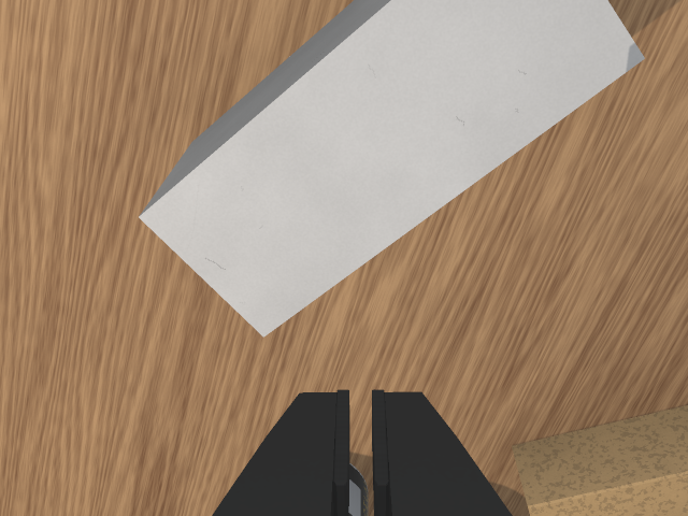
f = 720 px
What's the depth to the spot at pixel <608, 237>?
(A) 0.284 meters
(B) 0.484 meters
-> (A) 0.284 meters
So how far away from us is the spot at pixel <155, 75> in this picture?
(A) 0.436 meters
(B) 0.156 meters
(C) 0.261 meters
-> (C) 0.261 meters
Between the block located at <374, 138> and the spot at pixel <605, 370>, which is nearer the lens?
(A) the spot at pixel <605, 370>
(B) the block located at <374, 138>
-> (B) the block located at <374, 138>
Please report the distance between the lens and the spot at pixel <173, 405>.
(A) 0.328 meters
(B) 0.544 meters
-> (A) 0.328 meters
Distance of the spot at pixel <601, 391> from the lens?
(A) 0.698 meters
(B) 0.318 meters
-> (B) 0.318 meters
Compute the depth of the spot at pixel <244, 402> in camera coordinates.
(A) 0.124 meters
(B) 0.077 meters
(C) 0.201 meters
(D) 0.326 meters
-> (D) 0.326 meters
How far back from the lens is the spot at pixel <138, 287>?
(A) 0.301 meters
(B) 0.152 meters
-> (A) 0.301 meters
